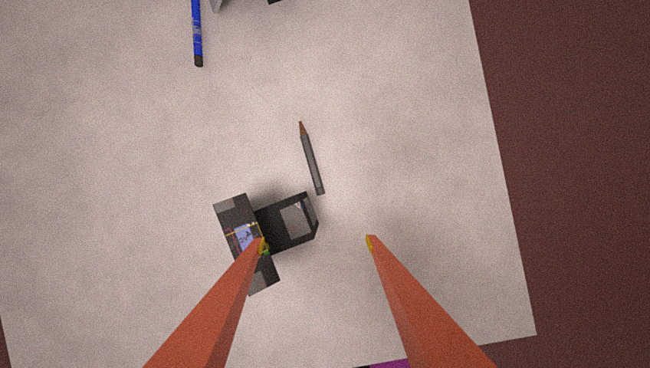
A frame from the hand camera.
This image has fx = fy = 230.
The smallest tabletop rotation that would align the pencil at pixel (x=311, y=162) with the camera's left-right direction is 74 deg.
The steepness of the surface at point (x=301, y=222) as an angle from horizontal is 1 deg.
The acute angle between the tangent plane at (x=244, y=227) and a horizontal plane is 21 deg.
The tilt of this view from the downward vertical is 2 deg.
